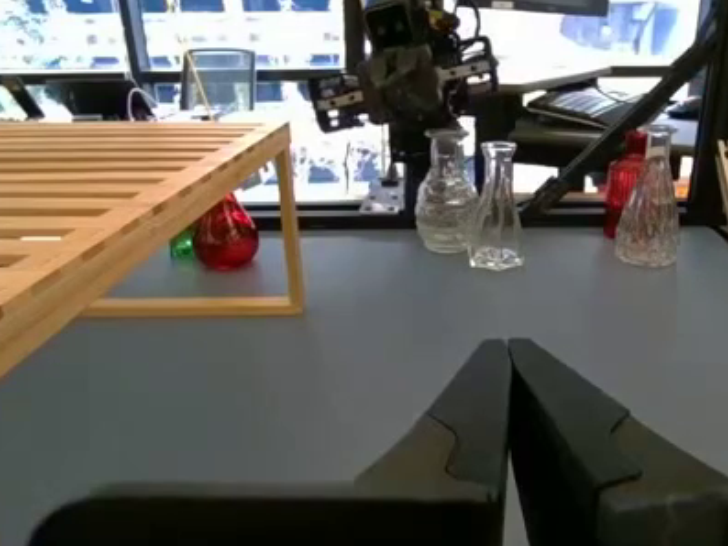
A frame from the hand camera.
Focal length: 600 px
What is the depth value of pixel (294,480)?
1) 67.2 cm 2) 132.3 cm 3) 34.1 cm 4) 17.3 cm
3)
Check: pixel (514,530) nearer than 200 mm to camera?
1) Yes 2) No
2)
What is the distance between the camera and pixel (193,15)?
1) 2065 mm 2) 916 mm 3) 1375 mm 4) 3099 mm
4)
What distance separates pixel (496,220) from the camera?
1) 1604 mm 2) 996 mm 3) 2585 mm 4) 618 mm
4)
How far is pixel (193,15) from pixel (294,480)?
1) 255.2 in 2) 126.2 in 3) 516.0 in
2)
